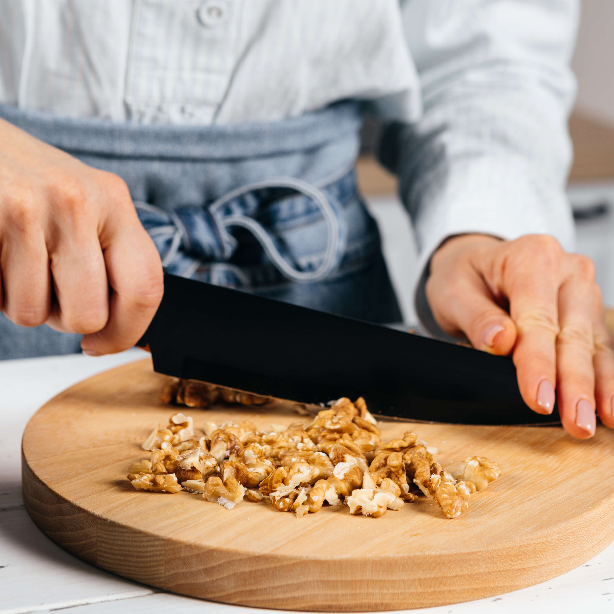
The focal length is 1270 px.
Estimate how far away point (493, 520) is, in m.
0.463
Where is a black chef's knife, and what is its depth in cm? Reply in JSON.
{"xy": [271, 346], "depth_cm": 54.4}
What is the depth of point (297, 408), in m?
0.556
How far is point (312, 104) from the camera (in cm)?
68.9
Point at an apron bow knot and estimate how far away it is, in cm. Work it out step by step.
Pixel: (216, 240)
Endpoints: (150, 235), (340, 231)
Span in the image = √((340 - 150)² + (235 - 231)²) = 190 px
Physical span ≈ 9.9 cm
Distance = focal length · physical span / span in the image = 1270 · 9.9 / 190 = 66.2 cm
